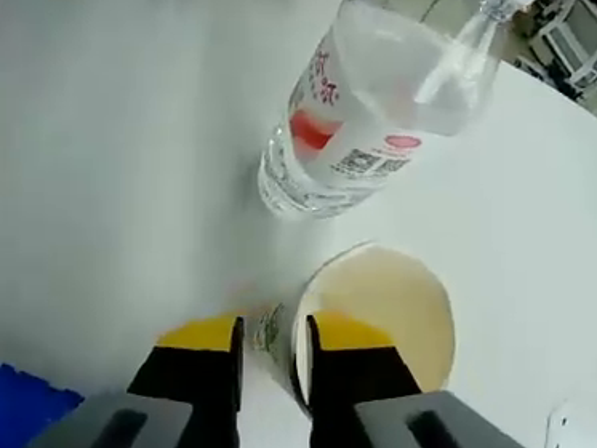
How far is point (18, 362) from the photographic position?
0.383ft

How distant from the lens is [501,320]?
0.23 m

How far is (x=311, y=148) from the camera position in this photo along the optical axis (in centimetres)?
12.2

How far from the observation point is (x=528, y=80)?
0.40 meters

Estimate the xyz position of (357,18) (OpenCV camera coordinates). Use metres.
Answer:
(0.019, -0.061, 0.087)

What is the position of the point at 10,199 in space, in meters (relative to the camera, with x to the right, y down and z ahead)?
(-0.156, -0.006, 0.135)

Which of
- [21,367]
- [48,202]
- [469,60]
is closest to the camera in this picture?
[469,60]

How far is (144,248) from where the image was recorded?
16.0 centimetres

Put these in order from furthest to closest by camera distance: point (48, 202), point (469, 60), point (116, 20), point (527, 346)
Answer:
point (527, 346) > point (116, 20) > point (48, 202) > point (469, 60)

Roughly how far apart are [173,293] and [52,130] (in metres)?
0.12

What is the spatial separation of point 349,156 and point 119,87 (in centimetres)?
15.5

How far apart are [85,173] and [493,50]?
0.633 ft

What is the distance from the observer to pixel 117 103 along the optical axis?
17.3 cm

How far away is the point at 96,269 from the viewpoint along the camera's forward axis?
148 mm

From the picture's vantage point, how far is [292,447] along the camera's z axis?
6.20 inches

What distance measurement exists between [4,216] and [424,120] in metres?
0.20

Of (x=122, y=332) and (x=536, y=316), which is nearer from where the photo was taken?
(x=122, y=332)

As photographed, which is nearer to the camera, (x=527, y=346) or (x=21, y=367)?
(x=21, y=367)

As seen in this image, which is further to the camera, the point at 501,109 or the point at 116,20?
the point at 501,109

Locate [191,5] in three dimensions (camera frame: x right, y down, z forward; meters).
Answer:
(-0.082, -0.169, 0.214)

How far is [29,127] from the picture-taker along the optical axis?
0.485 feet

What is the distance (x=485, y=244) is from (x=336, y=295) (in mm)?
191

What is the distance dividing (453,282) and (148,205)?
0.681 feet
